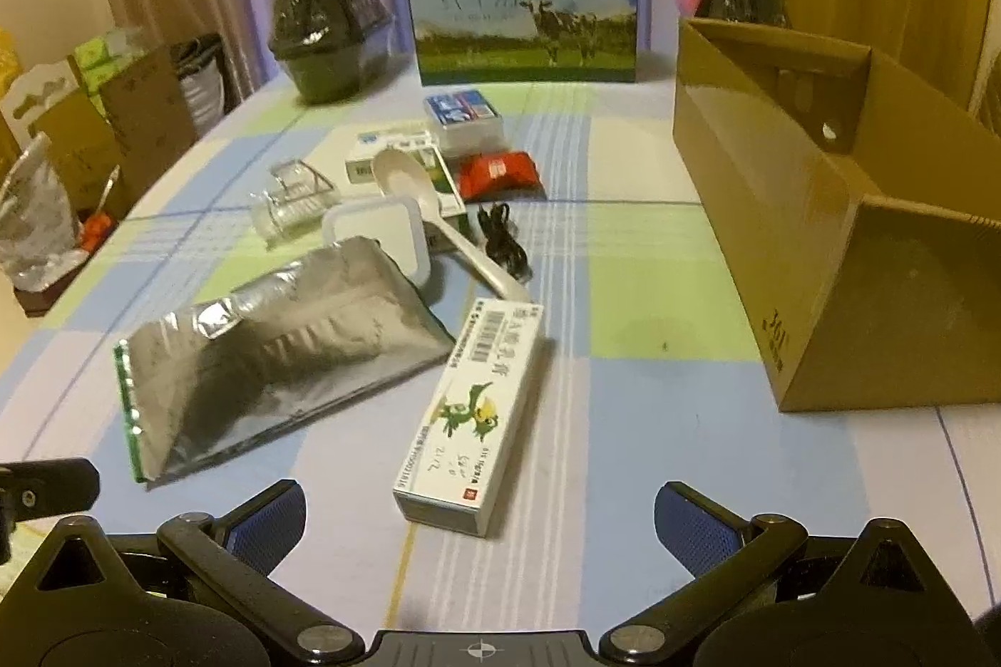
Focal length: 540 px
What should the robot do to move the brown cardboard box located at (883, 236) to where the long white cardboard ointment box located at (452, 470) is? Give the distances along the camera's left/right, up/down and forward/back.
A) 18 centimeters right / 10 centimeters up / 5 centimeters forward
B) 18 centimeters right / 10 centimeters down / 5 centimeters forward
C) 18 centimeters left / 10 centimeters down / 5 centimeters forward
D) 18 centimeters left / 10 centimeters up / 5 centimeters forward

C)

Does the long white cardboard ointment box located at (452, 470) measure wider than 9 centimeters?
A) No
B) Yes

A)

